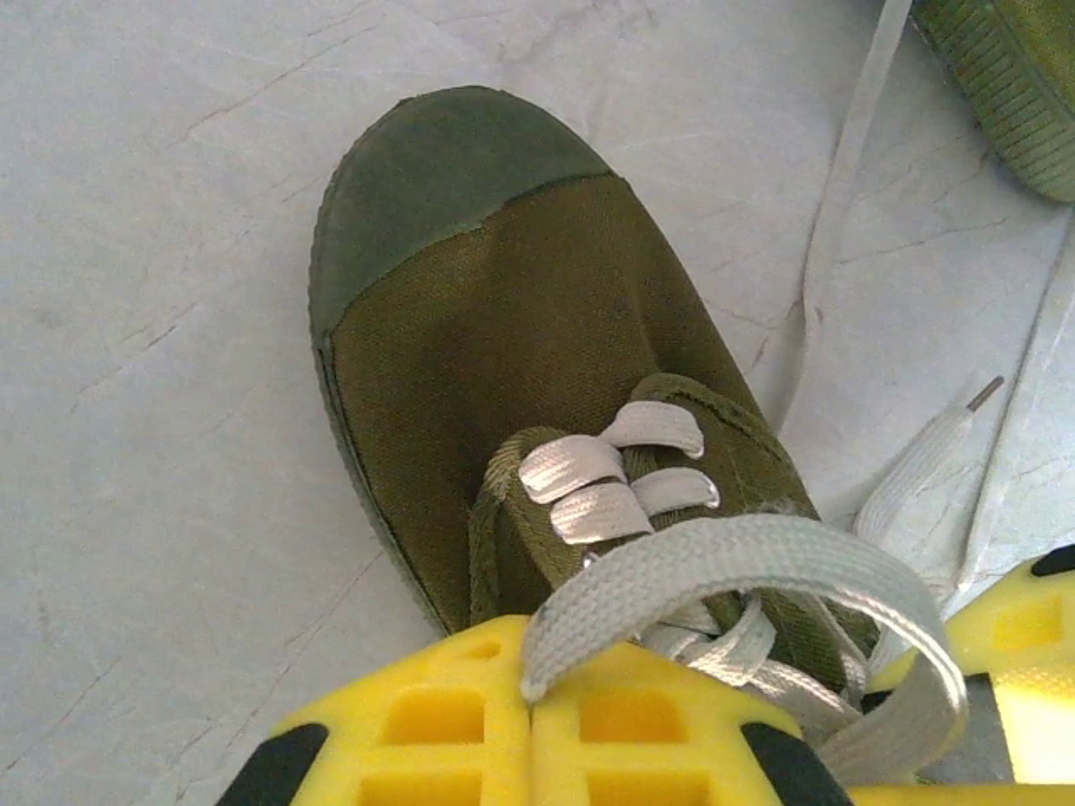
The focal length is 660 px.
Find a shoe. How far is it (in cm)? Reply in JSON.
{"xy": [558, 444], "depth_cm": 13.1}
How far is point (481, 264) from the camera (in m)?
0.154
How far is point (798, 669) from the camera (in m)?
0.112
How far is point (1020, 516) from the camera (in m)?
0.226
